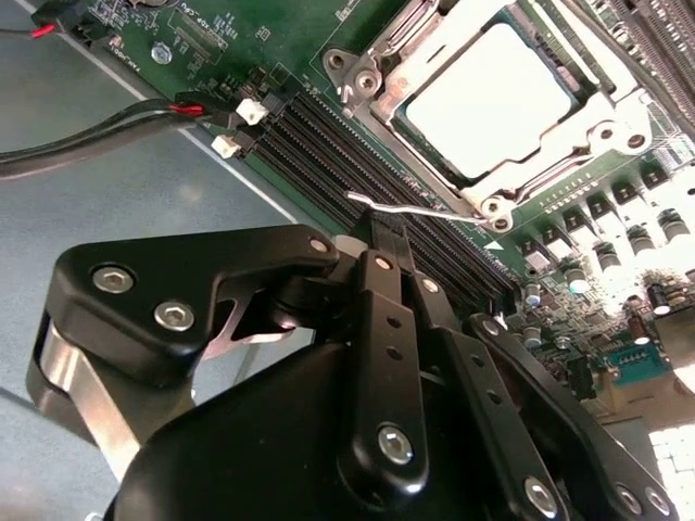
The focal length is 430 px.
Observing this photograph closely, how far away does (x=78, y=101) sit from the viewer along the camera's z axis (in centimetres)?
16.1

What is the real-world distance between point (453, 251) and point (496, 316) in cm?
3.6

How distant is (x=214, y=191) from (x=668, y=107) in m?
0.171

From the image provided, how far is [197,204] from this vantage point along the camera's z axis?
185 mm

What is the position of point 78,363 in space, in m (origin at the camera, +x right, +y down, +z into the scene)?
(-0.045, 0.018, 0.072)

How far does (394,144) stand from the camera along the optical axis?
0.168 meters

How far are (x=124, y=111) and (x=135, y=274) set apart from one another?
0.079 metres

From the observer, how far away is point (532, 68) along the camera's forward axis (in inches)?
5.26

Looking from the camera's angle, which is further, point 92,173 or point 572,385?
point 572,385

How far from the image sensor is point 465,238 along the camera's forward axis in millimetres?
192

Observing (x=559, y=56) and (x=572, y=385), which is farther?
(x=572, y=385)

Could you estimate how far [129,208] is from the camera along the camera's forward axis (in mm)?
181

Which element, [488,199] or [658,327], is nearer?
[488,199]

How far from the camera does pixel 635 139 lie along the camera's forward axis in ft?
0.493

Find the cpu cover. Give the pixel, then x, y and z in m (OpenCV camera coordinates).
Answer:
(593, 136), at (0.084, -0.041, 0.145)

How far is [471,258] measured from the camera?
0.197 metres

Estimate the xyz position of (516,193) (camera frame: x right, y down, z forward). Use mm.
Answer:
(67, -25, 168)

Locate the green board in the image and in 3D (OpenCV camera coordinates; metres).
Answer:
(218, 33), at (-0.047, -0.082, 0.156)

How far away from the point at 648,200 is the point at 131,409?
18.1 cm
